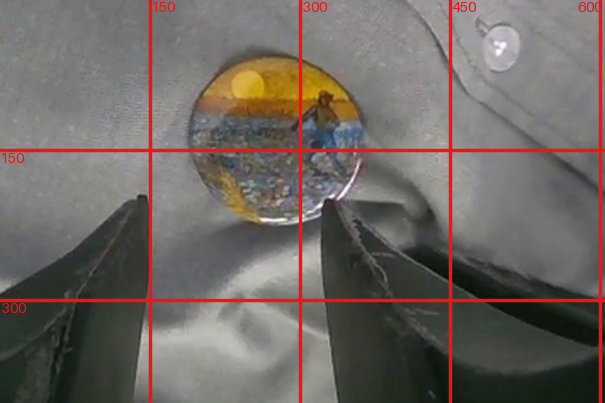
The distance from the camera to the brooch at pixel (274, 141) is 6.5 inches.
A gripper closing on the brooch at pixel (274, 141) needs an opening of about 1.8 inches.
